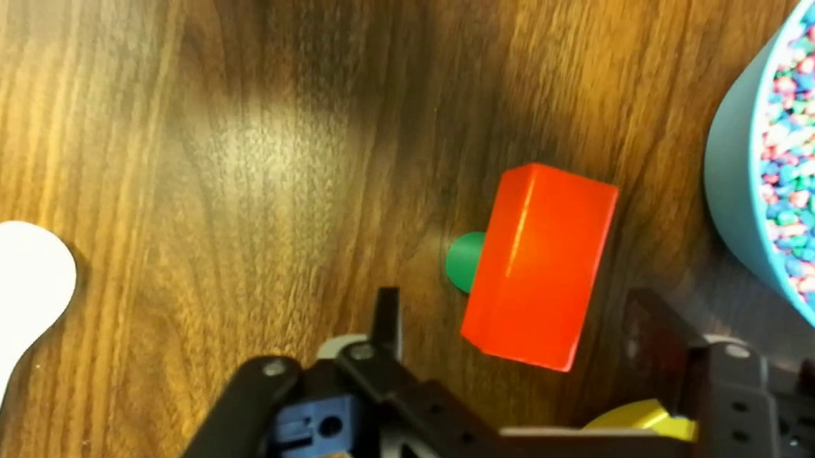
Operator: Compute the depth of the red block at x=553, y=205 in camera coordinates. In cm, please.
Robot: The camera is separated from the red block at x=553, y=205 by 16.0 cm.
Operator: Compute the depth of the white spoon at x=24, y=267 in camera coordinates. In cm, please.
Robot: The camera is separated from the white spoon at x=24, y=267 by 20.9 cm.
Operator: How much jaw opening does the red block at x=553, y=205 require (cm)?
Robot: A grasp on the red block at x=553, y=205 requires a jaw opening of about 3.8 cm.
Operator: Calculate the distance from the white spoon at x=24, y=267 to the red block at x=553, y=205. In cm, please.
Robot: Straight-line distance, the white spoon at x=24, y=267 to the red block at x=553, y=205: 20.4 cm.
